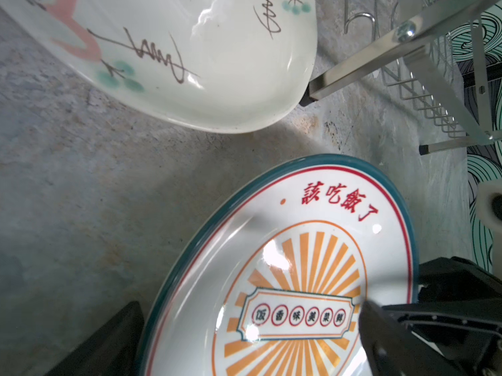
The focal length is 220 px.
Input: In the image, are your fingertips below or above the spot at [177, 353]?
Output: above
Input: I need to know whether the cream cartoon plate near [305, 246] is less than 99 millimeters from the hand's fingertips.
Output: yes
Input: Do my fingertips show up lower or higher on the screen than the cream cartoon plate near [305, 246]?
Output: lower
